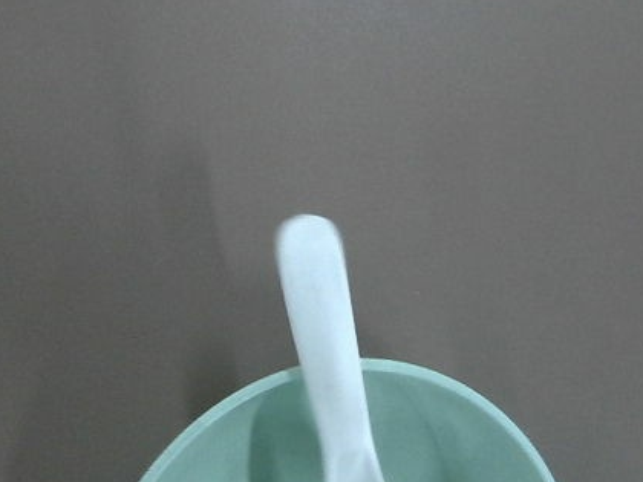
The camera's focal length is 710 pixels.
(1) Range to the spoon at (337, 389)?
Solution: It's 22.4 centimetres away.
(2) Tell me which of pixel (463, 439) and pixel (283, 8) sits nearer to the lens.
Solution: Pixel (463, 439) is nearer.
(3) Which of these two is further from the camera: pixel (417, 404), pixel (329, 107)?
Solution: Pixel (329, 107), I'd say.
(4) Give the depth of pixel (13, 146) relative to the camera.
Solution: That's 23.6 centimetres.
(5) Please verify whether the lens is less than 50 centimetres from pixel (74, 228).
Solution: yes
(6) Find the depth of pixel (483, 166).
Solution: Maybe 27.1 centimetres.
